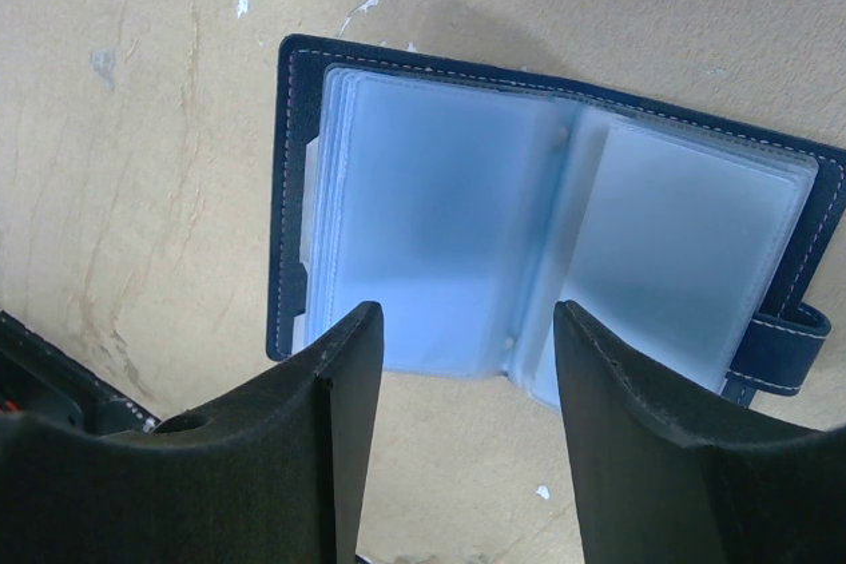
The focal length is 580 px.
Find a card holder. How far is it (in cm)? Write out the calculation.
Pixel: (511, 193)
Edges: (274, 193), (805, 283)
Apparent size = √((805 − 274)² + (283 − 193)²) = 539 px
True size ≈ 14.8 cm
Depth = focal length × true size ÷ apparent size = 580 × 14.8 ÷ 539 = 15.9 cm
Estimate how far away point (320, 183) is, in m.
0.16
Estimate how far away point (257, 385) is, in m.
0.09
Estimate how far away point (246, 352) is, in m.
0.27
